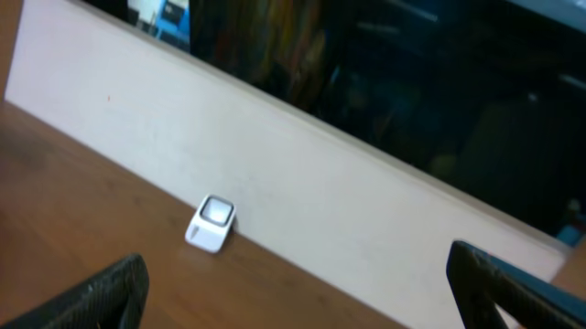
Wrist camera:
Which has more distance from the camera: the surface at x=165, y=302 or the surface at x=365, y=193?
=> the surface at x=365, y=193
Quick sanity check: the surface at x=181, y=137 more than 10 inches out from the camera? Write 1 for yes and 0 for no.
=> 1
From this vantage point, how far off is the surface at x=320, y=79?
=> 30.8 inches
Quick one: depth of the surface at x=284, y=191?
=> 31.7 inches
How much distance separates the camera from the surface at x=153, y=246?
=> 25.3 inches
